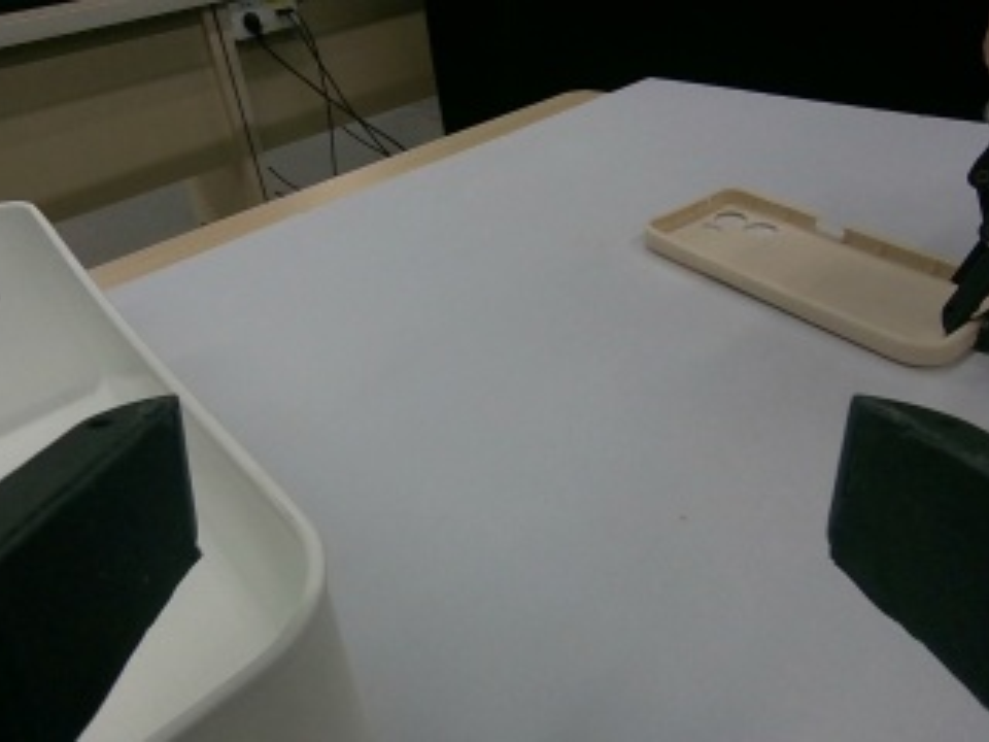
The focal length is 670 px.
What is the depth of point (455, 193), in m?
0.504
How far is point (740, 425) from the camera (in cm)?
27.2
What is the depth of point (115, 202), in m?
1.541
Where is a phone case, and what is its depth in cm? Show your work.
Location: (817, 270)
Edges: (656, 218), (977, 330)
Apparent span = √((977 − 656)² + (330 − 218)²) = 340 px
Actual span ≈ 17.5 cm
Depth = focal length × actual span ÷ apparent span = 670 × 17.5 ÷ 340 = 34.5 cm
